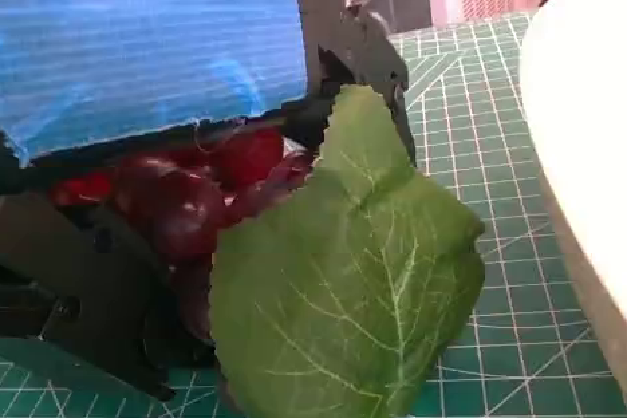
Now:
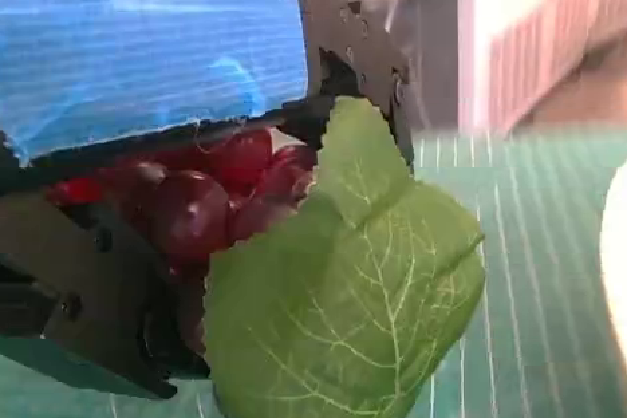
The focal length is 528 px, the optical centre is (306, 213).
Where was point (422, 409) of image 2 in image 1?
hidden
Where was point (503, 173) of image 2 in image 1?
[469, 55]
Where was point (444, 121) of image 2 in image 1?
hidden
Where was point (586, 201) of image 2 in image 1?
hidden
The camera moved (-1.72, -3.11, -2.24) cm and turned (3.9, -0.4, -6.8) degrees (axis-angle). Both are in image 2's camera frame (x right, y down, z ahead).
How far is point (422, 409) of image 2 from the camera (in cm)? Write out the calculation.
Match in image 1: hidden, so can't triangulate
Depth ≈ 17.4 cm
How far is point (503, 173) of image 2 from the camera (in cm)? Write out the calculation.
Match in image 1: (469, 55)
Lens distortion: small
With the camera's turn undone = (469, 55) rotated by (-3.9, 0.4, 6.8) degrees = (486, 113)
Shift in y = 113 - 173 = -60 px
Pixels from centre = 113 - 213 = -100 px
Depth = (focal length * move down - pixels from centre * move ahead) / shift = (528 * (-3.11) - (-100) * (-2.24)) / (-60) = (-1642.08 - 224) / (-60) = -1866.08 / (-60) = 31.1 cm
